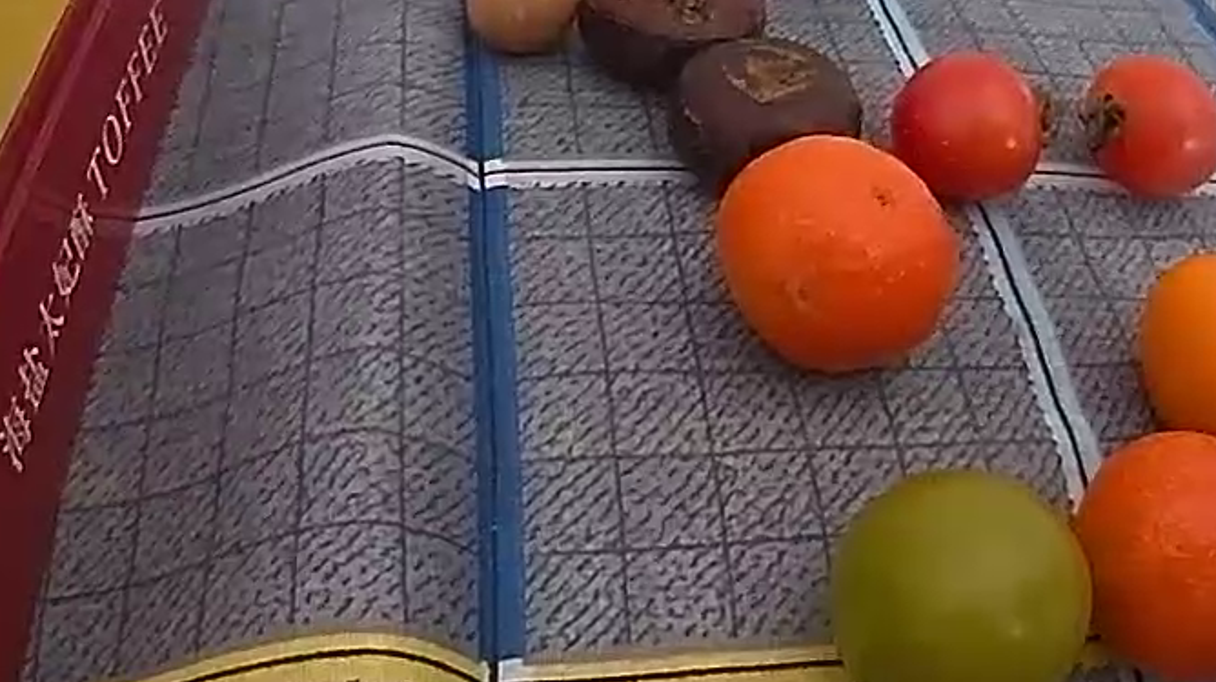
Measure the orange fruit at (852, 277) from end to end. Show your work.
True size ≈ 4.0 cm
Edges: (769, 152), (904, 355)
Size in the image = sqrt((904 - 769)^2 + (355 - 152)^2) = 244 px
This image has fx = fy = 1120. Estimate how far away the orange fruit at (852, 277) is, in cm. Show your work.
Distance from the camera = focal length * true size / size in the image = 1120 * 4.0 / 244 = 18.4 cm
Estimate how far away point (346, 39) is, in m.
0.245
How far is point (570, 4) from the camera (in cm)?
23.3
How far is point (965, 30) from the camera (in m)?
0.249
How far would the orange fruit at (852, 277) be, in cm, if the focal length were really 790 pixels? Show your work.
Distance from the camera = focal length * true size / size in the image = 790 * 4.0 / 244 = 13.0 cm
